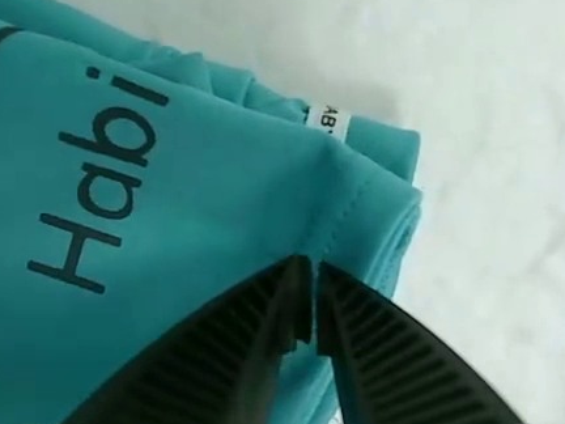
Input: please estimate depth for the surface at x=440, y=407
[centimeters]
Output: 8.8 centimeters.
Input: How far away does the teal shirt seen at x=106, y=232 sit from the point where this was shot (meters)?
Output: 0.139 meters.
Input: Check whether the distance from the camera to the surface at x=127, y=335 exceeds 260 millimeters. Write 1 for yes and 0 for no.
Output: 0
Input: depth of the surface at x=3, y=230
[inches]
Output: 5.5 inches.
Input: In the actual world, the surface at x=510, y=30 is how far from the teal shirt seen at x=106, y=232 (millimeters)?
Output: 110 millimeters.
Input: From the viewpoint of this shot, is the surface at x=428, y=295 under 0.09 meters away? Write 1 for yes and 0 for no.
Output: 0
